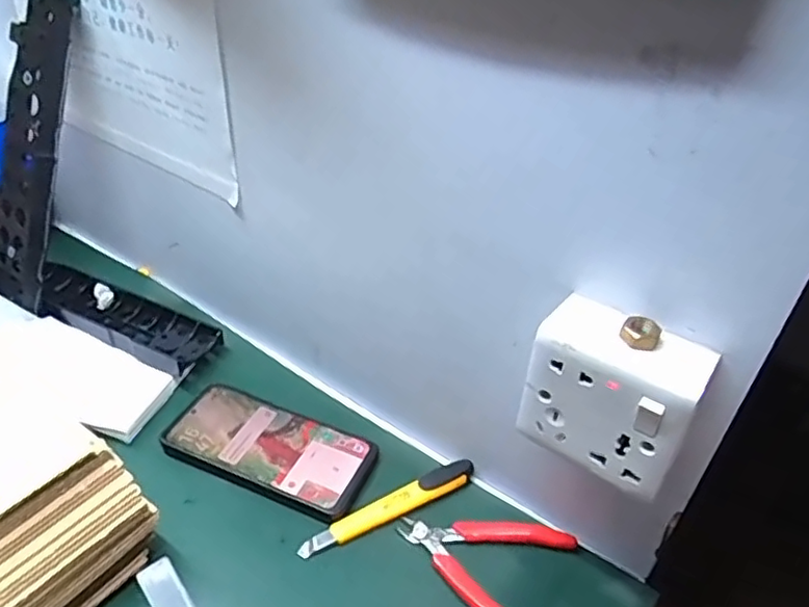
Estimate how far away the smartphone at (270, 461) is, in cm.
51.8
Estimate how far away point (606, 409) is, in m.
0.332
